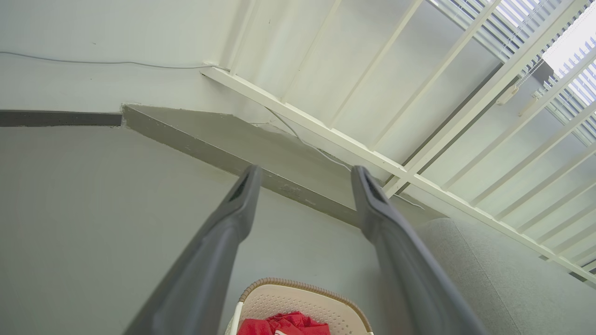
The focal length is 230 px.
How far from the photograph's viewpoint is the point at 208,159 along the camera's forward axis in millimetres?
741

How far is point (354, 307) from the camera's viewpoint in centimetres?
49.7

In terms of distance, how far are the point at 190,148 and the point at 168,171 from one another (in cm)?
10.4

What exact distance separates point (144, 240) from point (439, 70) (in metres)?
0.924

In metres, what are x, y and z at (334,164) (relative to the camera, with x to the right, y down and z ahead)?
(0.166, 0.018, 1.031)

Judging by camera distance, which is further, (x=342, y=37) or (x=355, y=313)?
(x=342, y=37)

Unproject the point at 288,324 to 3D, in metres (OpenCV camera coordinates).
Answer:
(-0.018, 0.335, 0.455)

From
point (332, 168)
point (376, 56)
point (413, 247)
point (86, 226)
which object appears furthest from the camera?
point (332, 168)

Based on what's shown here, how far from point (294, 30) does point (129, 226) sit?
77.3cm

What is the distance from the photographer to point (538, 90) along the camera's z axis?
80.4cm

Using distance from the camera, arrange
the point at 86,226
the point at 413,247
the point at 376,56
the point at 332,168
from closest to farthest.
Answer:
the point at 413,247 → the point at 86,226 → the point at 376,56 → the point at 332,168

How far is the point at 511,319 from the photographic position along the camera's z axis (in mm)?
403

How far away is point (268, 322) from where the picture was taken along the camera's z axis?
1.456 feet

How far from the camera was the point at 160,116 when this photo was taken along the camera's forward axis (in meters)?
0.692

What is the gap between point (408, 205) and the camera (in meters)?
1.095

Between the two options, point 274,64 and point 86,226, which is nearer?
point 86,226

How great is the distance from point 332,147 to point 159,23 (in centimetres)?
77.2

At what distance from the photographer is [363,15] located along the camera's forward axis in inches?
31.65

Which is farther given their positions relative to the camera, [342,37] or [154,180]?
[342,37]

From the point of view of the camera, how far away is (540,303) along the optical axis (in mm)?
431

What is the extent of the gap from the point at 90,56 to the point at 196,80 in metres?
0.269

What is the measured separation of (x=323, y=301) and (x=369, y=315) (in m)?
0.211

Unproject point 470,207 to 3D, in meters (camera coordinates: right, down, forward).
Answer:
(0.758, 0.208, 0.975)
